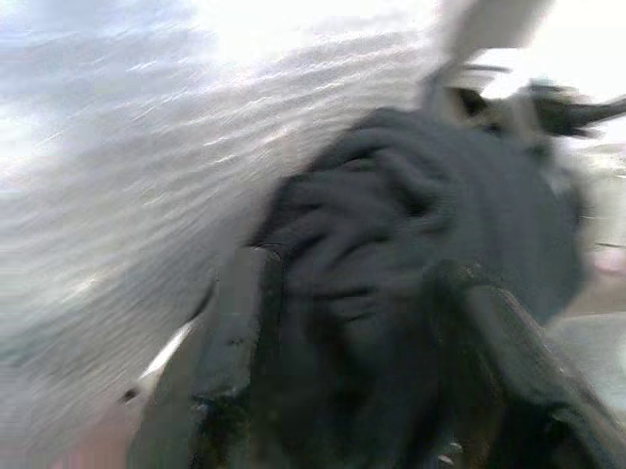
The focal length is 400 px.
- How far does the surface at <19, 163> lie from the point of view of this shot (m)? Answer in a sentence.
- It's roughly 0.095 m from the lens.
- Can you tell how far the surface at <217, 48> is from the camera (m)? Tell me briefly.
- Around 0.109 m.
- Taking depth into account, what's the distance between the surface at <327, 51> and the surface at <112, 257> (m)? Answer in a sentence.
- It's about 0.102 m.
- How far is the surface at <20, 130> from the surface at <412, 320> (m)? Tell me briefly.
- ~0.107 m
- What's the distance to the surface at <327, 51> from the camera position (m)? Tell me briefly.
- Around 0.142 m.
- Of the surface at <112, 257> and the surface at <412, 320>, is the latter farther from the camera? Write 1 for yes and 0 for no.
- 0
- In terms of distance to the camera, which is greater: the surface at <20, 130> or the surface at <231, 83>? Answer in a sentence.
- That's the surface at <231, 83>.
